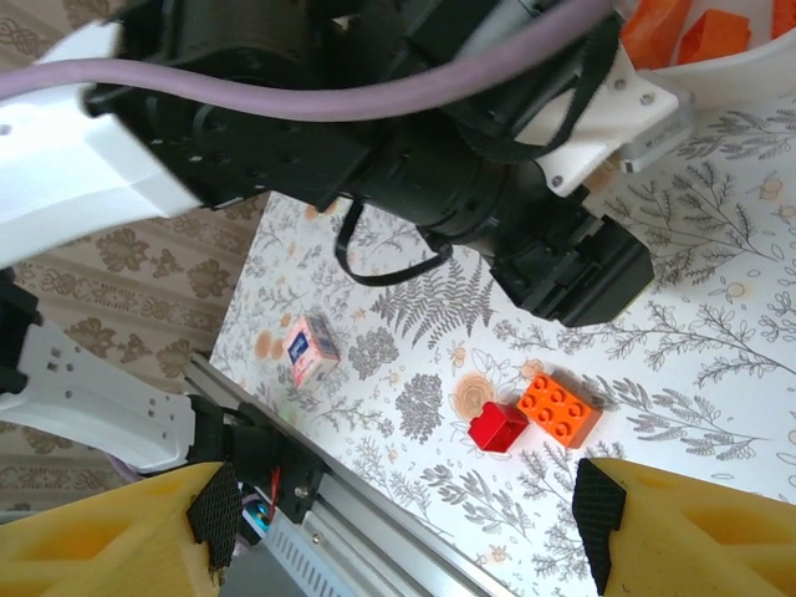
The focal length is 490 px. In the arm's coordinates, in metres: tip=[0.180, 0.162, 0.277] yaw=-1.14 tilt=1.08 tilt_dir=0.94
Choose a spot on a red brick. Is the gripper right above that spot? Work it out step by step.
Red brick: at (498, 427)
Spot straight below the gripper: (726, 505)
Error right in the picture ≈ -0.124 m
Error up in the picture ≈ 0.056 m
Picture right, in the arm's axes = (cos(yaw), sin(yaw)) = (cos(-1.14), sin(-1.14)) = (0.418, -0.909)
Picture up, in the arm's axes = (-sin(yaw), cos(yaw)) = (0.909, 0.418)
Move = error right · picture right + error up · picture up = -0.124 · (0.418, -0.909) + 0.056 · (0.909, 0.418) = (-0.001, 0.136) m
Goal = tip + move = (0.180, 0.162) + (-0.001, 0.136) = (0.179, 0.298) m
Distance to move = √((-0.001)² + 0.136²) = 0.136 m
Lined up (within 0.02 m)? 0.136 ≥ 0.02, so no
